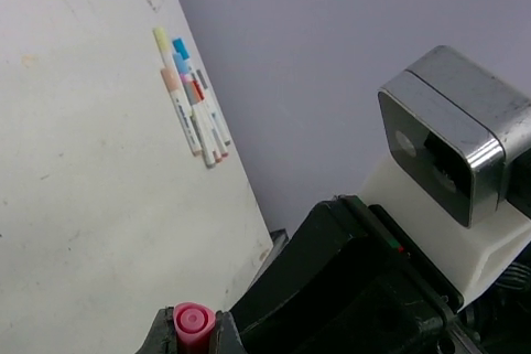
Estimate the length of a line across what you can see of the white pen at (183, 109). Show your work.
Actual span ≈ 12.0 cm
Edge pixels: (167, 68), (200, 152)
Span in pixels = √((200 - 167)² + (152 - 68)²) = 90 px
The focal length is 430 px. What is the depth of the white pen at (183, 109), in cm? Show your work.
Distance = focal length × actual span / span in pixels = 430 × 12.0 / 90 = 57.3 cm
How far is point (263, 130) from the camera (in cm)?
74.5
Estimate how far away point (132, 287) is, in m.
0.45
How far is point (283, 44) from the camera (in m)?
0.67
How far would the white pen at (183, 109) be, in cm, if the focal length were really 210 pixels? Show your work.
Distance = focal length × actual span / span in pixels = 210 × 12.0 / 90 = 28.0 cm
